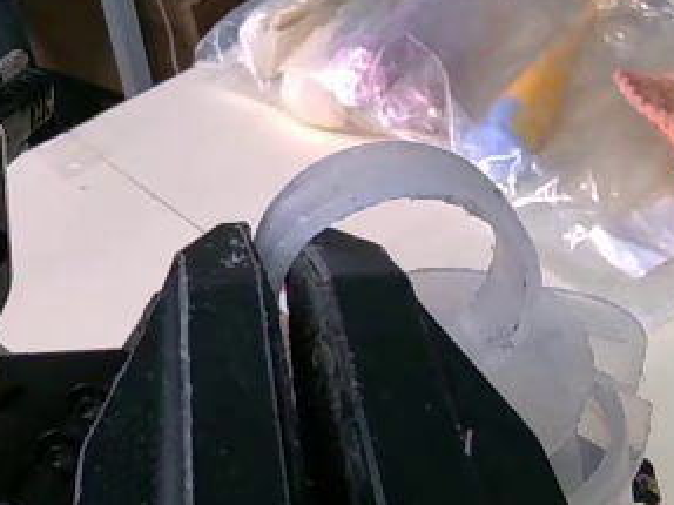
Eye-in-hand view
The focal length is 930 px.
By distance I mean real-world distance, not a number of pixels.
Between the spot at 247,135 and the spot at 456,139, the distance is 160mm.
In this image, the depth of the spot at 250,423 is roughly 66mm.
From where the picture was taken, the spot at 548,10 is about 617mm away.
